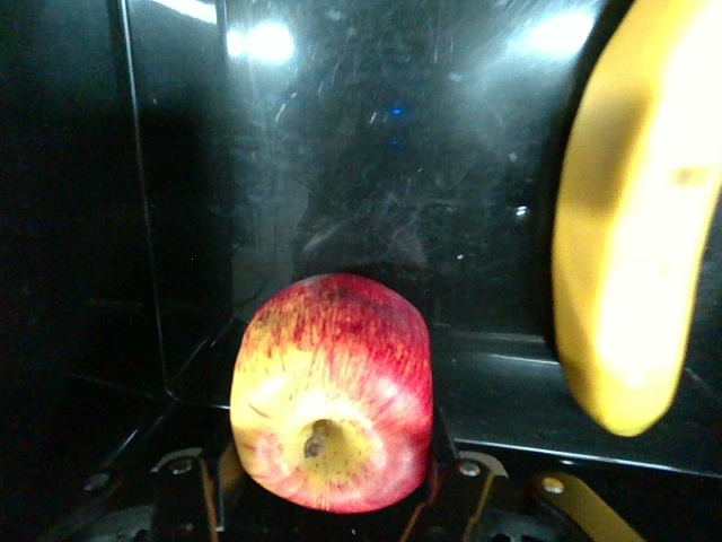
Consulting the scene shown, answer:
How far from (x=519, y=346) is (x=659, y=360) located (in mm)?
54

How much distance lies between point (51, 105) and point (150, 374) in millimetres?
119

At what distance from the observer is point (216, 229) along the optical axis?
181 millimetres

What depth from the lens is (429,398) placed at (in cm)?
13.2

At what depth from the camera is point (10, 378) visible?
0.422 ft

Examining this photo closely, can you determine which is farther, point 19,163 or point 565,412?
point 565,412

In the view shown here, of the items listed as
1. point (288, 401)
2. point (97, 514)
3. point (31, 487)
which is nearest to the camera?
point (97, 514)

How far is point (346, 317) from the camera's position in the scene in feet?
0.421

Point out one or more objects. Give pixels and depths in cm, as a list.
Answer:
- apple [333,390]: 11.9 cm

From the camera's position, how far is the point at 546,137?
153 mm

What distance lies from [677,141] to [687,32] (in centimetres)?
2.6

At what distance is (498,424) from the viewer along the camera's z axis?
200 mm

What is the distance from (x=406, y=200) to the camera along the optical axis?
0.548ft

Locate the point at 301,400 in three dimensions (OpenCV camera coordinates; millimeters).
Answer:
(-17, 34, 119)

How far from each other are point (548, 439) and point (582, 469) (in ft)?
0.063

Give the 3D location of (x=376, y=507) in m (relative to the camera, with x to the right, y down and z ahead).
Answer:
(0.004, 0.070, 0.132)

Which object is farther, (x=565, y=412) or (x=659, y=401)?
(x=565, y=412)

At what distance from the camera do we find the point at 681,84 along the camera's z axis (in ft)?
0.356
